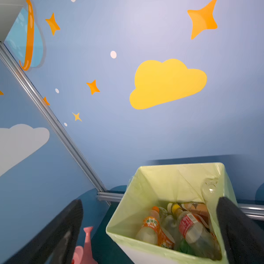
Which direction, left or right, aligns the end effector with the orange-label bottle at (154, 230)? right
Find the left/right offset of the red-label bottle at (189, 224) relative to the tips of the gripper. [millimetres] right 128
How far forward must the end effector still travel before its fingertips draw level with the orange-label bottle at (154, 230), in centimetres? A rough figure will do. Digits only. 19
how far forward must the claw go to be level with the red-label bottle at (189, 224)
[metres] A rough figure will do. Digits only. 0.19
